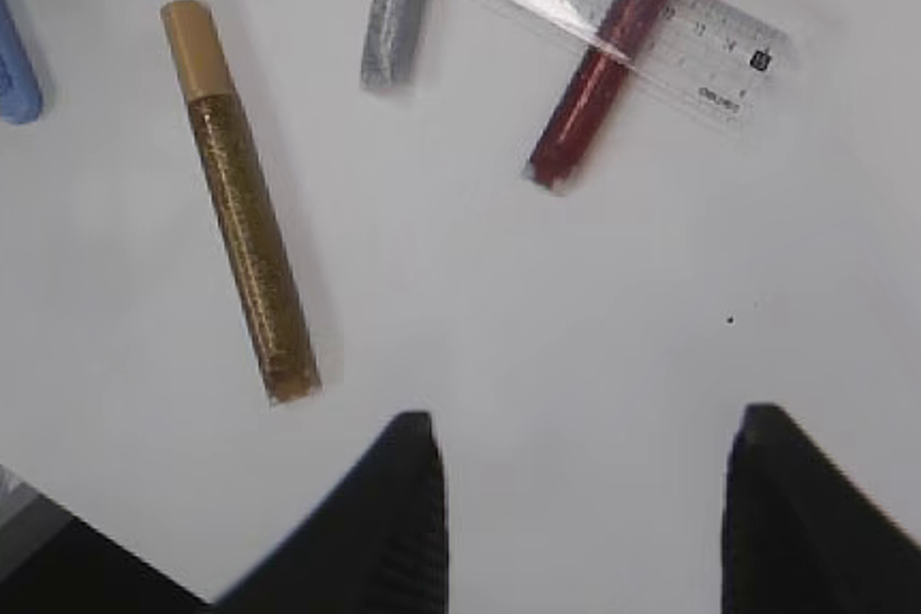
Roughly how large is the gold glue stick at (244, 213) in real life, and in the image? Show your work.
Real size ≈ 12.9 cm
Edge pixels: (185, 0), (296, 396)
Apparent size = √((296 − 185)² + (396 − 0)²) = 411 px
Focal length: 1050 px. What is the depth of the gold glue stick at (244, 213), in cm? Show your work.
Distance = focal length × real size / apparent size = 1050 × 12.9 / 411 = 33.0 cm
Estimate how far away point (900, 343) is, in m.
0.31
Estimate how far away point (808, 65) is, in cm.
31.2
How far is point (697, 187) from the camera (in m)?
0.32
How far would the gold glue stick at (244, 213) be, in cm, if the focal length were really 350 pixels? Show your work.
Distance = focal length × real size / apparent size = 350 × 12.9 / 411 = 11.0 cm
